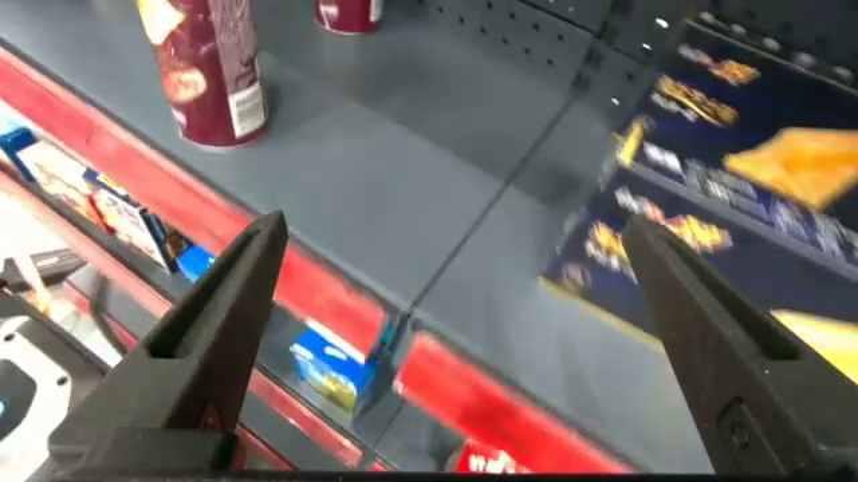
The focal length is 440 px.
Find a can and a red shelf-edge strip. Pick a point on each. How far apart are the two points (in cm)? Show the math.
Can: pixel (201, 31), depth: about 23.7 cm
Red shelf-edge strip: pixel (439, 382), depth: about 25.1 cm
Gap in the image plane: about 23.4 cm
Depth gap = 25.1 - 23.7 = 1.4 cm
Total distance = sqrt(gap in the image plane^2 + depth gap^2) = sqrt(23.4^2 + 1.4^2) = 23.4 cm
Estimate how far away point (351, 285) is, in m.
0.262
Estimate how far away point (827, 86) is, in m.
0.283
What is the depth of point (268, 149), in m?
0.305
